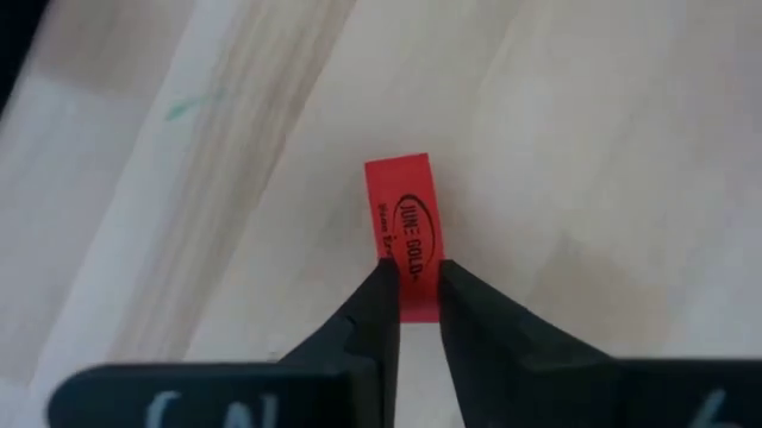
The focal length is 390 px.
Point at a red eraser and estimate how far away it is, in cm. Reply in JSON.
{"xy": [404, 226], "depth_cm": 9.8}
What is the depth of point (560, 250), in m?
0.115
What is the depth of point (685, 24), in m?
0.107
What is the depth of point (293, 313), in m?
0.122
